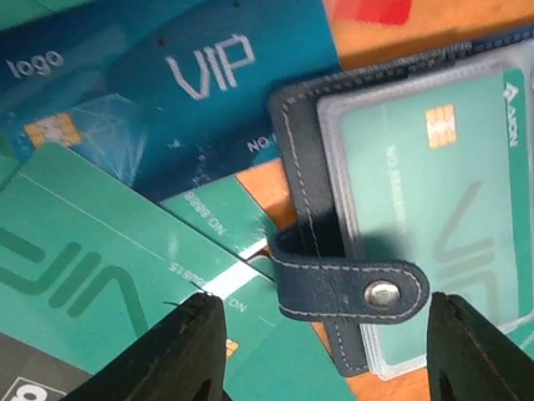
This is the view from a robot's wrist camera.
Q1. If the goal is clearance from the blue VIP card at pixel (151, 77), is the correct sideways move for the gripper right or left?
A1. Right

Q2. Is the gripper's aim off from the card holder at pixel (331, 288) by more than 3 cm?
A2. No

Q3. Compared with the gripper, is the teal VIP card at pixel (428, 155) farther left?
A3. No

Q4. Which way in the image, up or down, should the robot move the teal VIP card at pixel (428, 155) to put it at the blue VIP card at pixel (151, 77)?
A4. Up

